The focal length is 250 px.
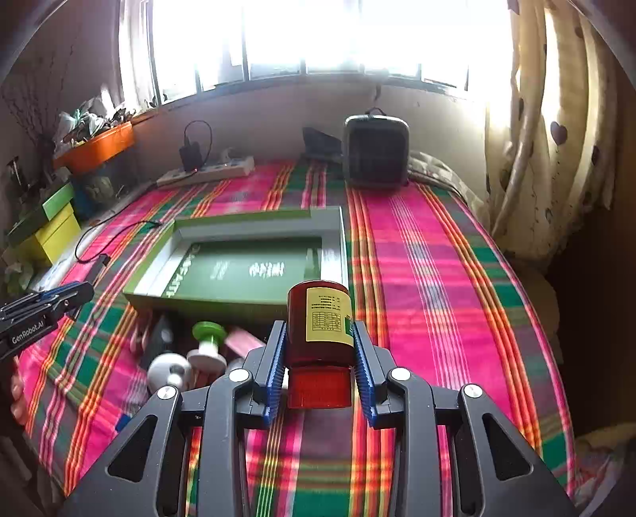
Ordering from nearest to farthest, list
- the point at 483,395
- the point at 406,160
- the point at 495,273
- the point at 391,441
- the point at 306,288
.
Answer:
the point at 483,395 → the point at 306,288 → the point at 391,441 → the point at 495,273 → the point at 406,160

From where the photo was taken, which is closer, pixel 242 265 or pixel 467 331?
pixel 467 331

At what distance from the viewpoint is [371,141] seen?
36.2cm

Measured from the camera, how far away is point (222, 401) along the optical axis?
6.2cm

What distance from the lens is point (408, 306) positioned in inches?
8.92

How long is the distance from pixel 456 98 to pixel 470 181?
9.19 inches

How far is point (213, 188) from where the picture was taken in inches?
18.54

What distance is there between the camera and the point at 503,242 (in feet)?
1.417

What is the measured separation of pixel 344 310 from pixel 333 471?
0.122 m

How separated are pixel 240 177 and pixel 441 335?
49.0 centimetres

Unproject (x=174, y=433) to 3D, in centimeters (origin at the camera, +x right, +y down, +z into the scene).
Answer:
(-4.1, 4.8, 5.0)

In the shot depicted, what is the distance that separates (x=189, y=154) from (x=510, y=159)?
0.723 meters

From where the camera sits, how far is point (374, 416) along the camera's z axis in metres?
0.064

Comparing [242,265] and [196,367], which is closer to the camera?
[196,367]

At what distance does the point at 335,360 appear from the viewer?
91 mm

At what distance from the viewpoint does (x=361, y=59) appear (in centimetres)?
41.1

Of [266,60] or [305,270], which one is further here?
[266,60]

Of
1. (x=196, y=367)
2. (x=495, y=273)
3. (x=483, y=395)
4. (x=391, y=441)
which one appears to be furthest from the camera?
(x=495, y=273)

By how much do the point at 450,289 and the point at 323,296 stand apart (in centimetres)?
19.7

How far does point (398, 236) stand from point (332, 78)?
1.384ft

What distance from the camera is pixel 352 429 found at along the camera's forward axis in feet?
0.484

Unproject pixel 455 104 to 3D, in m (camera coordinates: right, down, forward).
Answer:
(0.348, -0.407, 0.437)

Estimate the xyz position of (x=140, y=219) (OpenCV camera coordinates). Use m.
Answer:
(-0.362, -0.098, 0.404)
